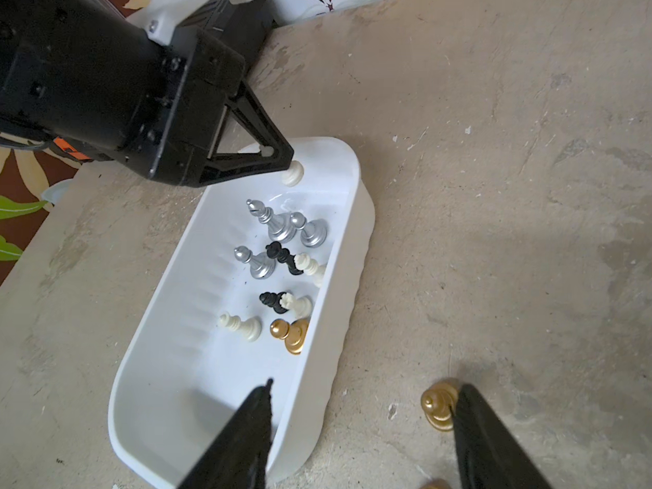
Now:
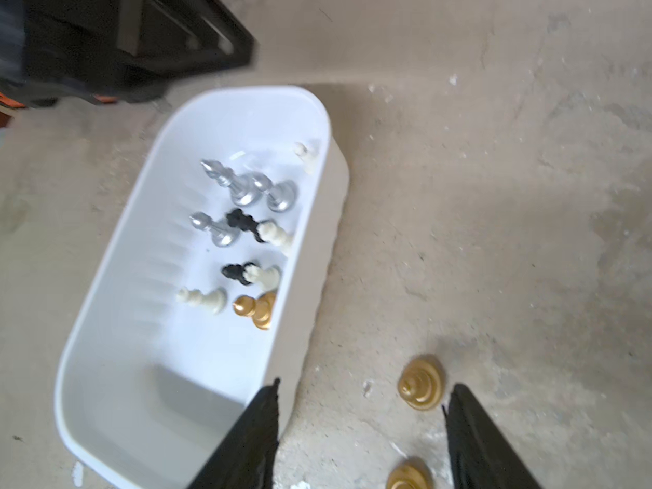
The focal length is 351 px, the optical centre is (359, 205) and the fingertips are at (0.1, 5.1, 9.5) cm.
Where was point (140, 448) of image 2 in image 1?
[181, 462]
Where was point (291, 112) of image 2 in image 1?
[325, 159]
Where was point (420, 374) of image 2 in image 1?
[443, 395]
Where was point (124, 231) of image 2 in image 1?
[175, 264]
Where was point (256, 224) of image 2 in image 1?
[291, 256]
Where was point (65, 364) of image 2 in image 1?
[118, 381]
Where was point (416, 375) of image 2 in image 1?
[438, 395]
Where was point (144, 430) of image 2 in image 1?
[183, 448]
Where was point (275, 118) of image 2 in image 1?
[311, 164]
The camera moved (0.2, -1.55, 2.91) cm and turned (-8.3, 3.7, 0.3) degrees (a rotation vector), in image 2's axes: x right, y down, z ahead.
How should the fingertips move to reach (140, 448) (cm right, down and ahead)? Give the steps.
Same point in image 1: (181, 462)
Lens distortion: small
Without the rotation = (181, 462) rotated by (8.3, -3.7, -0.3) degrees = (170, 399)
Disparity in y = 399 − 448 = -49 px
Pixels from centre = 399 − 205 = 194 px
Depth = (focal length × move down − pixels from centre × move ahead) / disparity = (351 × (-1.55) − 194 × 2.91) / (-49) = (-544.05 − 564.54) / (-49) = -1108.59 / (-49) = 22.6 cm
Right of the camera ≈ -14.1 cm
Down from the camera ≈ 14.6 cm
From the fingertips = (right, down, depth) − fingertips = (-14.1, 14.6, 22.6) − (0.1, 5.1, 9.5) = (-14.2, 9.5, 13.1) cm
Between the fingers? no
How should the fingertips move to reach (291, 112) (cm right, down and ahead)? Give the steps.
Same point in image 1: (325, 159)
Lens distortion: small
Without the rotation = (325, 159) rotated by (8.3, -3.7, -0.3) degrees = (300, 105)
Disparity in x = 300 − 291 = 9 px, too small to triangulate
Depth ≈ 26.8 cm
Right of the camera ≈ -5.2 cm
Down from the camera ≈ -6.6 cm
From the fingertips = (right, down, depth) − fingertips = (-5.2, -6.6, 26.8) − (0.1, 5.1, 9.5) = (-5.3, -11.7, 17.3) cm
Between the fingers? no
